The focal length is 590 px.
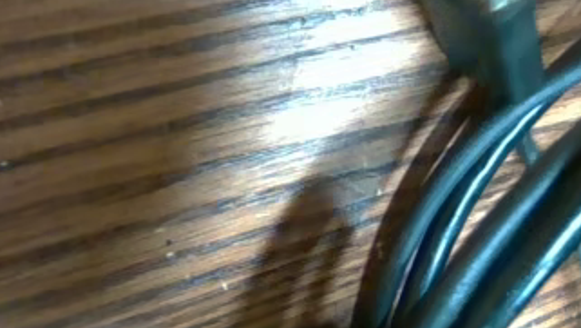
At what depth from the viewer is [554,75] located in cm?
8.6

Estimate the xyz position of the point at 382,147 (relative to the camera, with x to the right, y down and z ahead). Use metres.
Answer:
(0.014, -0.002, 0.089)

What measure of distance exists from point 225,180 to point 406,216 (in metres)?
0.029

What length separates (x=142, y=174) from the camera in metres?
0.081

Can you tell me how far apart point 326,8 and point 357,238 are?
0.035 meters

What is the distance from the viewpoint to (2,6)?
7.1 cm

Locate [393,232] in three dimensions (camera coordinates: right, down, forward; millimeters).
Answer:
(17, 11, 94)

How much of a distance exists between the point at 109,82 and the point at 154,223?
2.0cm

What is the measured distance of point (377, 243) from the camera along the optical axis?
0.307 ft

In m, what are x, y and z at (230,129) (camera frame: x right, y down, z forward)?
(-0.008, -0.005, 0.082)

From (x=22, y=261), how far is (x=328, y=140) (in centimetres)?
4.2

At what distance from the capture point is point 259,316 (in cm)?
9.2

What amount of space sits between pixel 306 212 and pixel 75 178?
31 millimetres

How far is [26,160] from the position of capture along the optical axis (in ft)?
0.251

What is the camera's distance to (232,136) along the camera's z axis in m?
0.082

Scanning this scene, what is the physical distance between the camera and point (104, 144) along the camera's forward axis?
0.078m

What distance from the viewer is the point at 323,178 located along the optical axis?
0.088 meters
